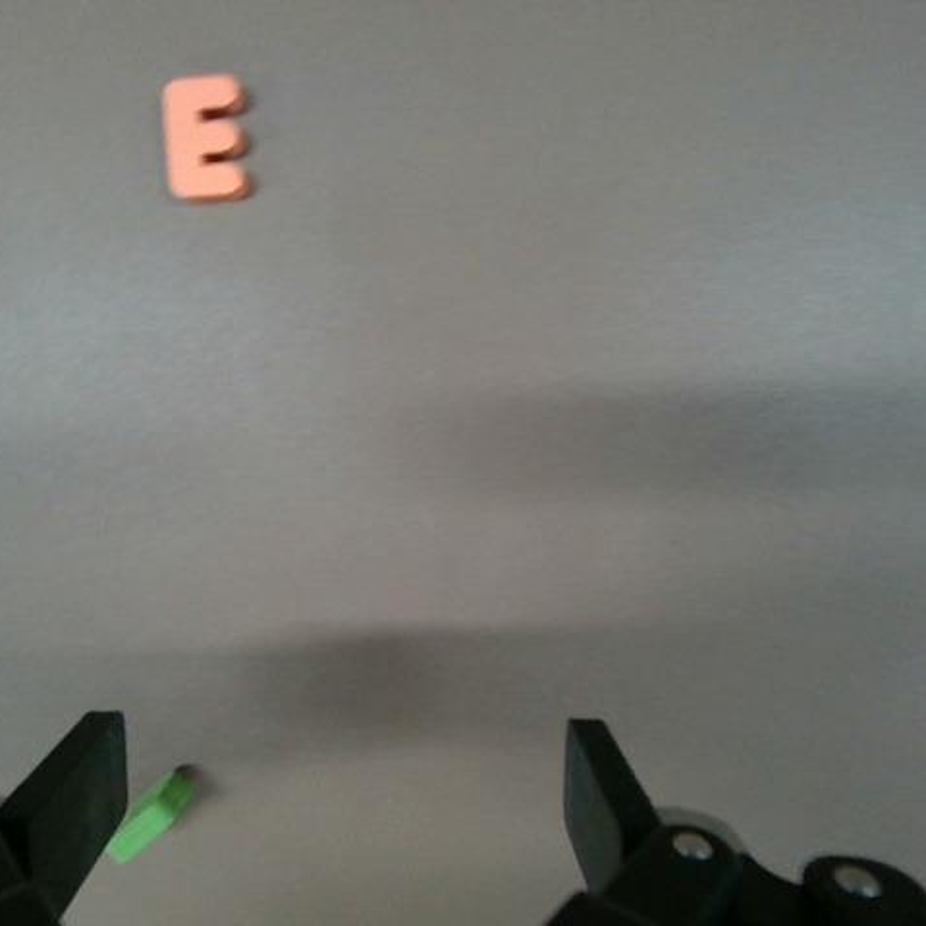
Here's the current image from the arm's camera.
For a 50 millimeters opening, is the small pink letter narrow enough? Answer: Yes.
how long the small pink letter in real life
Give it in mm. Answer: around 34 millimeters
For this image, determine the depth of the small pink letter. Give it in mm. Answer: 211 millimeters, roughly.
